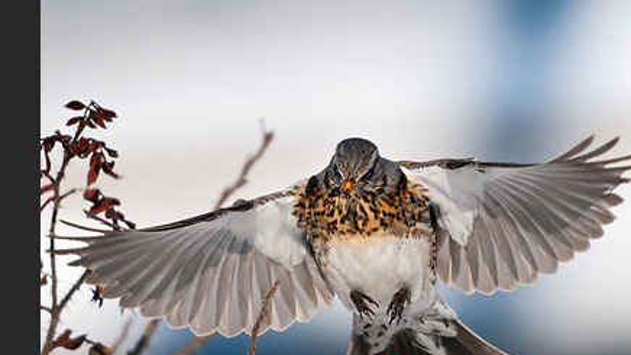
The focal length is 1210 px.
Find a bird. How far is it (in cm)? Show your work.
Location: (374, 258)
Edge pixels: (87, 280), (612, 219)
Span in pixels = sqrt((612 - 87)^2 + (280 - 219)^2) = 529 px
Real span ≈ 39.4 cm
Distance = focal length * real span / span in pixels = 1210 * 39.4 / 529 = 90.1 cm
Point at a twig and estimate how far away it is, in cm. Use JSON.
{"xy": [54, 264], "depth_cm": 70.7}
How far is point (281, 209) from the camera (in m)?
0.890
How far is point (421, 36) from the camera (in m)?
1.028
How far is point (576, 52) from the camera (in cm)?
108.0
